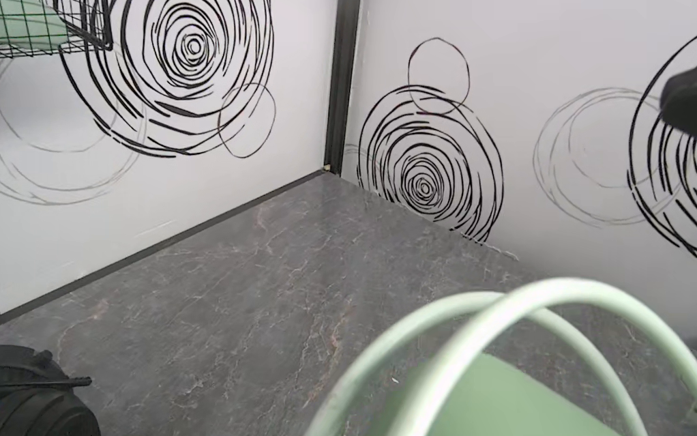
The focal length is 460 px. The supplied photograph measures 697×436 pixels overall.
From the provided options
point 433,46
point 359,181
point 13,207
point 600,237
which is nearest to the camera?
point 13,207

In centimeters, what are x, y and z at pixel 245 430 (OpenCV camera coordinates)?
(-10.2, 20.0, 44.3)

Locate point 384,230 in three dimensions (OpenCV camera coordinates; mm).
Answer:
(63, 23, 783)

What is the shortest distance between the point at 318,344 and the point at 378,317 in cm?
9.4

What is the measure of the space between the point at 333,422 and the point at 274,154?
779 mm

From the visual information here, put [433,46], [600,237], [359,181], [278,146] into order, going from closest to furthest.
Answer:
[600,237] → [433,46] → [278,146] → [359,181]

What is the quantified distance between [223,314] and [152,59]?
0.324 m

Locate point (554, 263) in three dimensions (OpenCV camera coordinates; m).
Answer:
(0.353, 0.076, 0.767)

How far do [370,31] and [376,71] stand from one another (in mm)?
64

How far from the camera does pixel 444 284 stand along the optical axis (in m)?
0.677

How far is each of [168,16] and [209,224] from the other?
28.3 centimetres

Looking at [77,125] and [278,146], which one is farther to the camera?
[278,146]

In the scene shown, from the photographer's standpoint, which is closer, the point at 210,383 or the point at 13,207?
the point at 210,383

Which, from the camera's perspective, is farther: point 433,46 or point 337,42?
point 337,42

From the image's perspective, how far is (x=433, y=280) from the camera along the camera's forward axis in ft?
2.239

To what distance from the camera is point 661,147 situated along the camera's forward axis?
2.061ft

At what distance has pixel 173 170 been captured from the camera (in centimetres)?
70.0

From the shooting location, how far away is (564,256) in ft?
2.473

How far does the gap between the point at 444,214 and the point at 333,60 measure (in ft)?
1.131

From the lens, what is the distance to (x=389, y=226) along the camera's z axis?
79.1 cm

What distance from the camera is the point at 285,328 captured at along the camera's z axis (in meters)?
0.564

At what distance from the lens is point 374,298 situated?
632 mm

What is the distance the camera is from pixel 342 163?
99.1 centimetres
